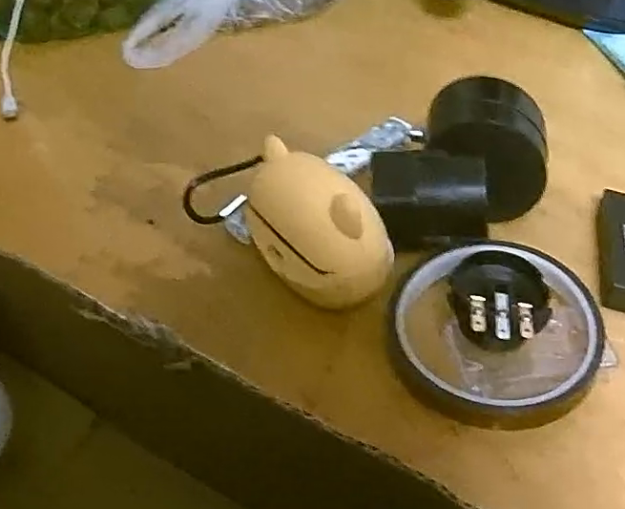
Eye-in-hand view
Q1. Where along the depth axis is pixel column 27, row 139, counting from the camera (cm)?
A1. 40.0

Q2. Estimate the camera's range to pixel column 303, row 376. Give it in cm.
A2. 26.7

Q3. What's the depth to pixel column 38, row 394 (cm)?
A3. 25.3

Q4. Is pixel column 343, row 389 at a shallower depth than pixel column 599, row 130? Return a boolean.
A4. true

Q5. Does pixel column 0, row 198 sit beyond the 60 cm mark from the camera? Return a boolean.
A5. false

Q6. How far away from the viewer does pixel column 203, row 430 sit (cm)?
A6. 20.2

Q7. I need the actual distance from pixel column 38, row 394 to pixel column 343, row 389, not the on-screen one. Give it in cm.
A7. 11.5

